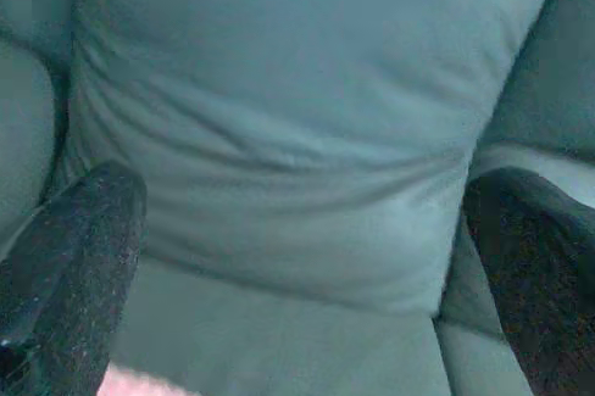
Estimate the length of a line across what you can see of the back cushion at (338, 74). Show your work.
True size ≈ 49.4 cm
Opposite edges: (75, 52), (501, 88)
Size in the image = sqrt((501 - 75)^2 + (88 - 52)^2) = 428 px
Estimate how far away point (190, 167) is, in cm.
54.7
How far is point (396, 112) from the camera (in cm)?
53.8
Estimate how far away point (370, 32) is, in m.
0.496
